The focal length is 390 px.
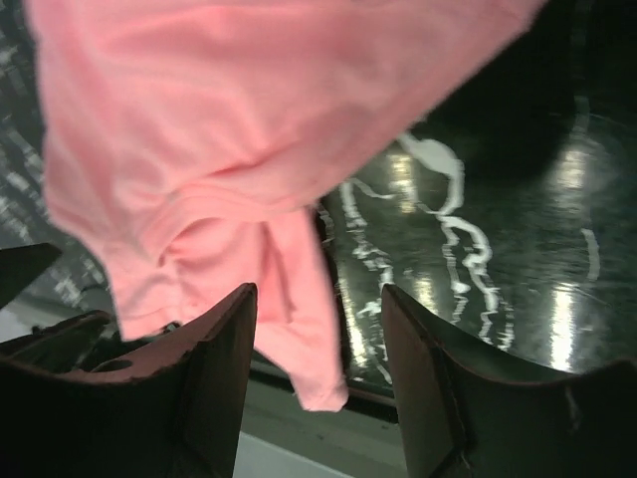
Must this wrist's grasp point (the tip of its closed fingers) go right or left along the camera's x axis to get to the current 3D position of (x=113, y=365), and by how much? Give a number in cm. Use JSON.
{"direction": "left", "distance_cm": 3.9}

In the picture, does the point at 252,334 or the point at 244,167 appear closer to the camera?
the point at 252,334

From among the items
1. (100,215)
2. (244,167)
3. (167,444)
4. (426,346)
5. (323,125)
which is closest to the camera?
(167,444)

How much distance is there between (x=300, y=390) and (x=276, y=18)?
0.26 meters

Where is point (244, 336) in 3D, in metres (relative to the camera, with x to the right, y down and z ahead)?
(-0.025, 0.030, 0.126)

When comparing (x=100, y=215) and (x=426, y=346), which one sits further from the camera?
(x=100, y=215)

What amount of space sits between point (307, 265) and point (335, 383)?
0.10m

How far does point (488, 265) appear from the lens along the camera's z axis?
182 mm

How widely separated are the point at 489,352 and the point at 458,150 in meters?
0.10

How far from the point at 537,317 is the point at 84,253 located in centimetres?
40.1

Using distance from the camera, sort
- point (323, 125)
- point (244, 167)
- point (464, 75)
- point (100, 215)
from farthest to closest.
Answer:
point (100, 215) → point (244, 167) → point (323, 125) → point (464, 75)

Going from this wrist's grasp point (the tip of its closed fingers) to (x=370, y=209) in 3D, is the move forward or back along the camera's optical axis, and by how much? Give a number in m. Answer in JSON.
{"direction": "forward", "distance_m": 0.045}

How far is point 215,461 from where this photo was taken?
9.4 cm

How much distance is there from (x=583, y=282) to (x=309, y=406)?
0.22m

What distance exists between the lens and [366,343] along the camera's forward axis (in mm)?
259

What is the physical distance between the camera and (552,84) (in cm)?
13.0

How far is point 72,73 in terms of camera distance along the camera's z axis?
216 mm

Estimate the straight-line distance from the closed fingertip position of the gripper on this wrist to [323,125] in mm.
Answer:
72

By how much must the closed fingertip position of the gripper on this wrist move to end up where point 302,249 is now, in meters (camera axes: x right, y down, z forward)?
(-0.010, -0.016, 0.074)

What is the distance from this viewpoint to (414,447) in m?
0.10

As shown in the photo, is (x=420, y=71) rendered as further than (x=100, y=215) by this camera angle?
No

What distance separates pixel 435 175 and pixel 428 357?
0.10 metres

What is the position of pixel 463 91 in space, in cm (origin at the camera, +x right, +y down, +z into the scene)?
(5.2, -5.7, 14.4)

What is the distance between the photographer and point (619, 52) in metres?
0.12

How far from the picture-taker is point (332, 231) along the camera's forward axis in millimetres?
215

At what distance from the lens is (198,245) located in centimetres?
25.2

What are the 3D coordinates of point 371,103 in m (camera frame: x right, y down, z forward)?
(0.020, -0.056, 0.155)
